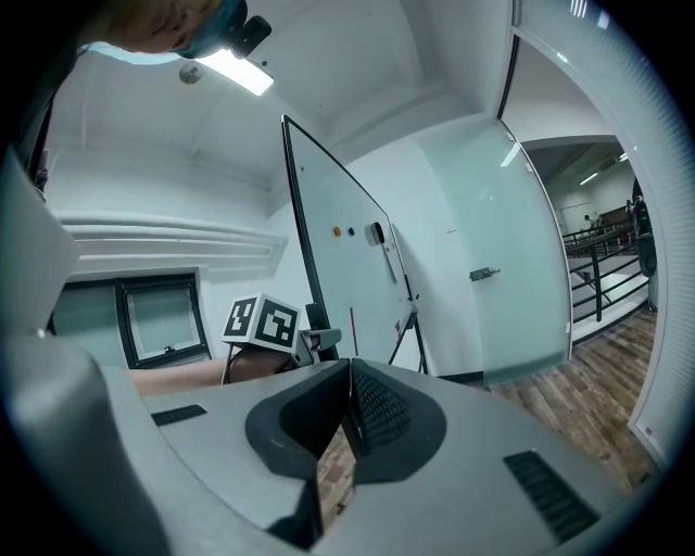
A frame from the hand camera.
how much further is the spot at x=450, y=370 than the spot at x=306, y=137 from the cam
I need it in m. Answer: approximately 0.85 metres
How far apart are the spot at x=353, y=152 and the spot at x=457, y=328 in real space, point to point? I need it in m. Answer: approximately 2.17 metres
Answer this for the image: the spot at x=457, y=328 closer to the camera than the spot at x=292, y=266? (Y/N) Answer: Y
